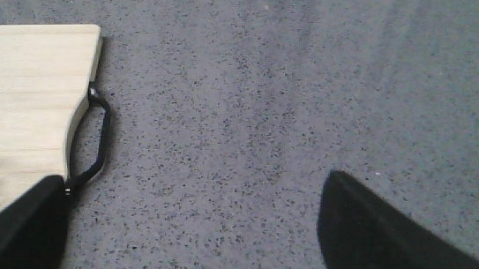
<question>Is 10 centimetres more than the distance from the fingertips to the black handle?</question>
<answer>Nope.</answer>
